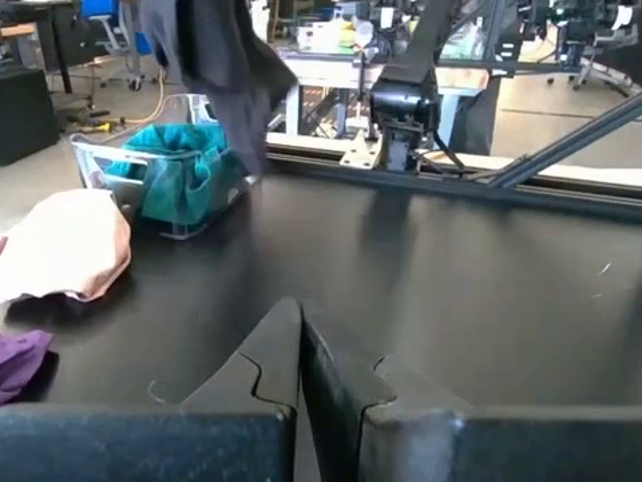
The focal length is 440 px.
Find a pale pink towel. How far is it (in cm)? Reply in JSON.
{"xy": [62, 253], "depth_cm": 40.7}
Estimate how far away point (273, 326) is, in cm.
8.8
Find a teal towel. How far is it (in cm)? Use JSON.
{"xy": [189, 181], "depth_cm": 47.5}
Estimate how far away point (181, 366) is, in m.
0.342
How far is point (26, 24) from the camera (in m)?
3.468
